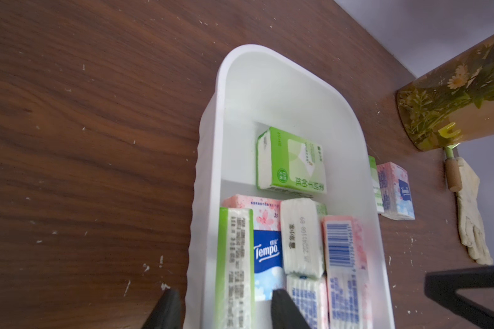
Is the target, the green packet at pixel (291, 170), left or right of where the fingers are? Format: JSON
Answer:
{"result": "right"}
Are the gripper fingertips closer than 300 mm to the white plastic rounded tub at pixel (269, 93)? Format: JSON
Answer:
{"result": true}
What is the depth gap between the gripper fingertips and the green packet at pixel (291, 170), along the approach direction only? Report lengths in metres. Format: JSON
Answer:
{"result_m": 0.112}
